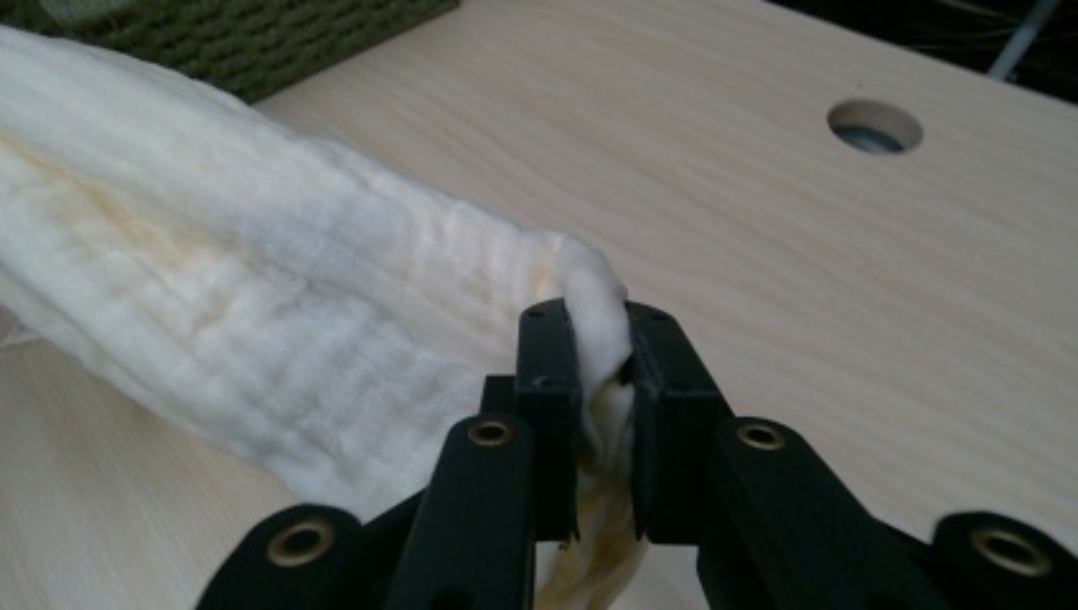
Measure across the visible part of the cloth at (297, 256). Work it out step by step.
Physical span ≈ 5.5 cm
Edge pixels: (221, 440), (342, 149)
Span in pixels = √((342 − 221)² + (440 − 149)²) = 315 px
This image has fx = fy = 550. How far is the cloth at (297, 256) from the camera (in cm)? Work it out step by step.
Depth = focal length × physical span / span in pixels = 550 × 5.5 / 315 = 9.6 cm
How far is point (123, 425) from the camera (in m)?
0.220
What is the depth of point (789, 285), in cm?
24.4
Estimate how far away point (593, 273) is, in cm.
10.1
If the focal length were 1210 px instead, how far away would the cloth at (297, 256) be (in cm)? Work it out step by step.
Depth = focal length × physical span / span in pixels = 1210 × 5.5 / 315 = 21.1 cm
